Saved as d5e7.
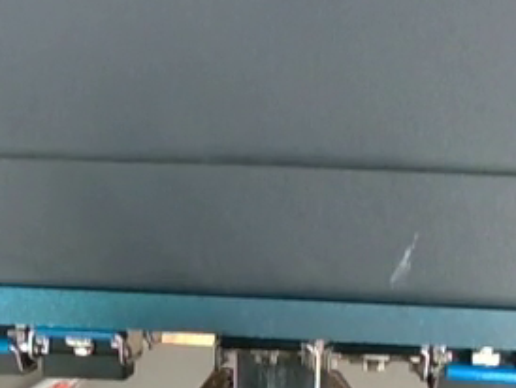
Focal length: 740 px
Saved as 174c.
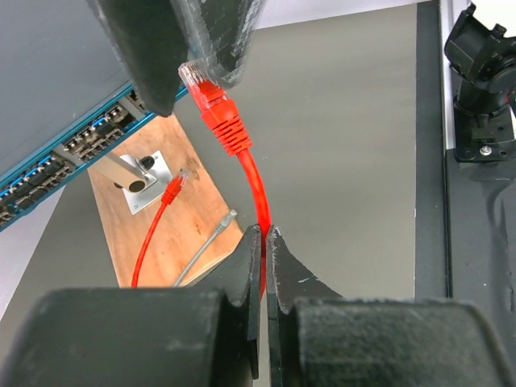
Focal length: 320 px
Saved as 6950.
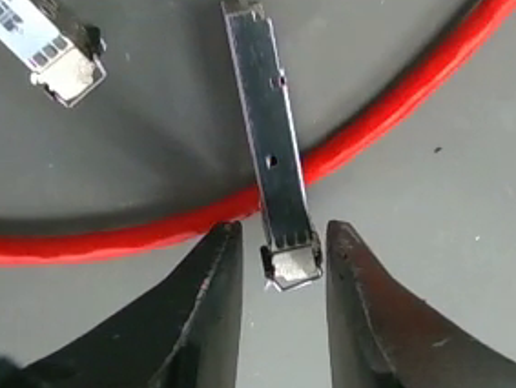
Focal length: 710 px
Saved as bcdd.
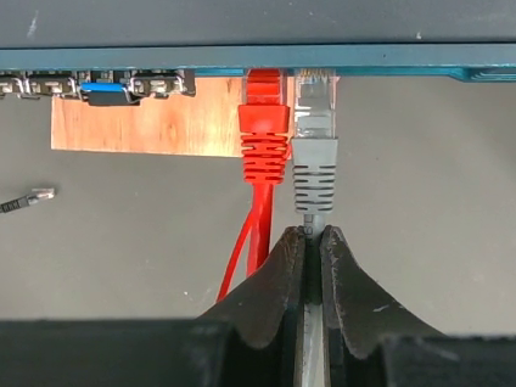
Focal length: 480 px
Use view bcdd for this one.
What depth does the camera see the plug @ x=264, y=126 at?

13.0cm

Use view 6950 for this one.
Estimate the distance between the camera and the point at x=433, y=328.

9.2cm

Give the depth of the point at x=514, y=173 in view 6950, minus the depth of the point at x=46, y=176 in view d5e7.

7.6cm

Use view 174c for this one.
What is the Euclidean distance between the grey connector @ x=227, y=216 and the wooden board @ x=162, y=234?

12.6cm

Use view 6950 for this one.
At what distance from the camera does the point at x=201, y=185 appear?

15.3cm

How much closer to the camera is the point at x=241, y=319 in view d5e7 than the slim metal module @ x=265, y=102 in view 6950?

4.4cm

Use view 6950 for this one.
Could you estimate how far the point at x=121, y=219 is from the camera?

15.5cm

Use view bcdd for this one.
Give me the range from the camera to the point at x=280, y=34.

10.5cm

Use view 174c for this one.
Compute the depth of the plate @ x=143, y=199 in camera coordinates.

58.2cm

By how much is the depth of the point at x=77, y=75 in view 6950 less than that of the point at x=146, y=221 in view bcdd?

31.9cm

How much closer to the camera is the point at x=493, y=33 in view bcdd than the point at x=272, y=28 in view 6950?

3.6cm

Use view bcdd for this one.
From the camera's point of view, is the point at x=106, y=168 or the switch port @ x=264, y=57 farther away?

The point at x=106, y=168

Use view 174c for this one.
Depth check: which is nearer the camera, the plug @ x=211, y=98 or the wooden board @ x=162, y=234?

The plug

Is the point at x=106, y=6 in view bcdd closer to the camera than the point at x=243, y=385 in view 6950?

Yes

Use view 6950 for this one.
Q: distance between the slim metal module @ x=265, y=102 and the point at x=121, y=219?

4.4cm

